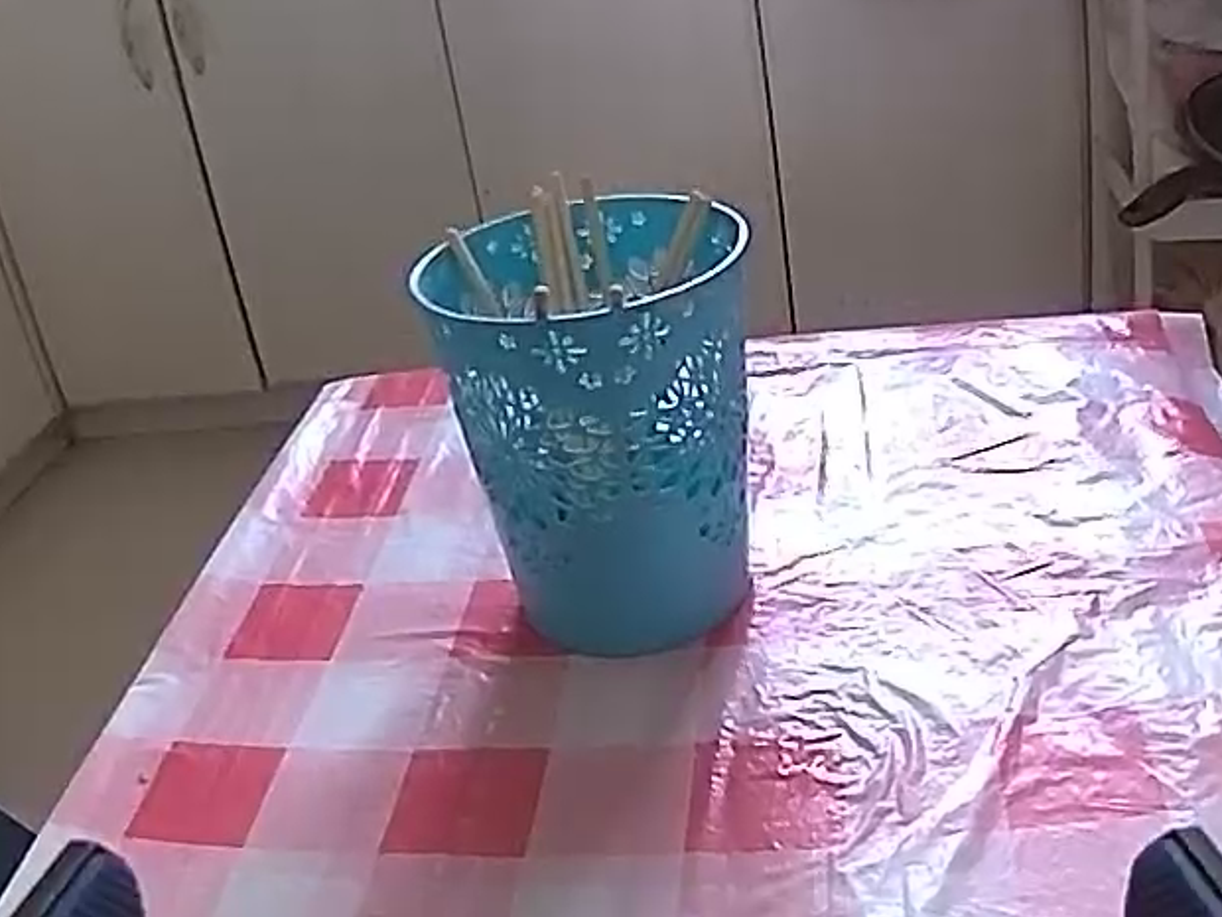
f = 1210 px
Find the table and give the pixel. Not visible? Then just say absent.
=> (836, 813)
Give a pixel on the blue basket, and its distance along the optical axis in meters. Not visible? Then just say absent.
=> (600, 458), 0.44m
